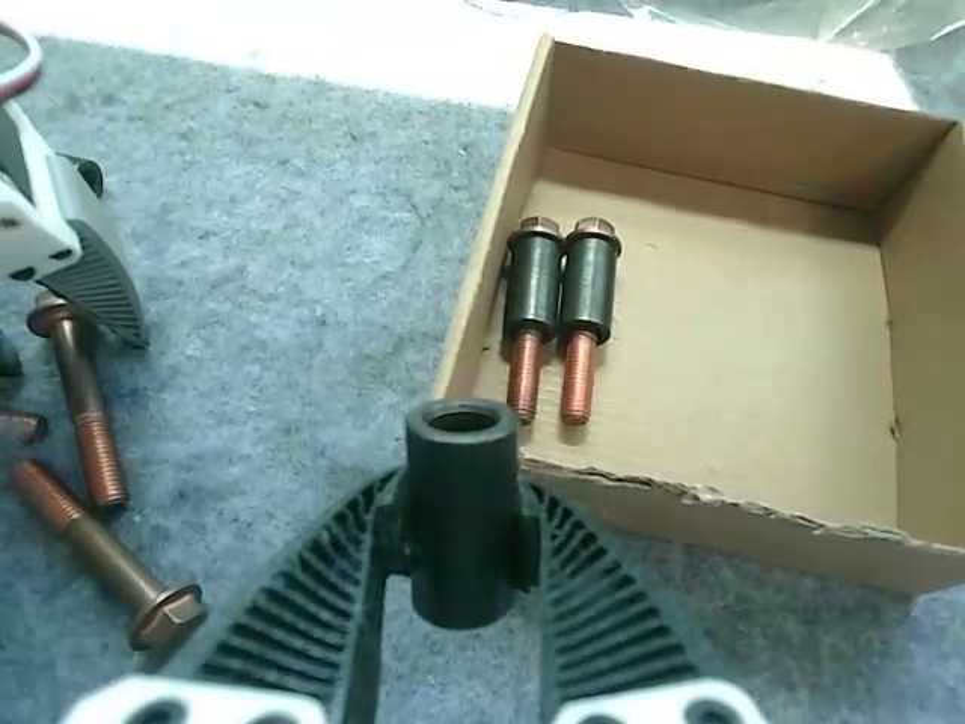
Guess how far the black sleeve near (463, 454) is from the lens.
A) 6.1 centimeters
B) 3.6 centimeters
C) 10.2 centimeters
C
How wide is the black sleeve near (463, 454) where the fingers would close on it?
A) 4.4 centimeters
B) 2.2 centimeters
B
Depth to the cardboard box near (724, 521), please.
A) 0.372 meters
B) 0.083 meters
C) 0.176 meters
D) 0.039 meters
C
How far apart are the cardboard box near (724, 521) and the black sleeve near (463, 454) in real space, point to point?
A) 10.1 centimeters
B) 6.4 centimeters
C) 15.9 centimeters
A
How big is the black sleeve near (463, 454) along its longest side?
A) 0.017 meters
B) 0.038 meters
B
